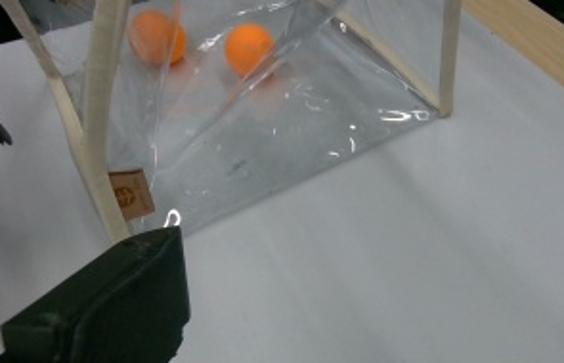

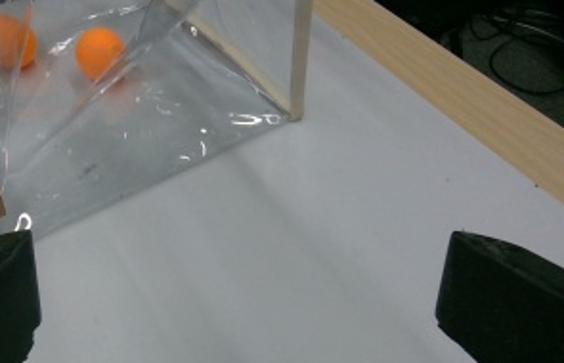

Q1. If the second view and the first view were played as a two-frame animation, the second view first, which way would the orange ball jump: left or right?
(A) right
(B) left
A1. A

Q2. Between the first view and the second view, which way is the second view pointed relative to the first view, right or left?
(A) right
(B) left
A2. A

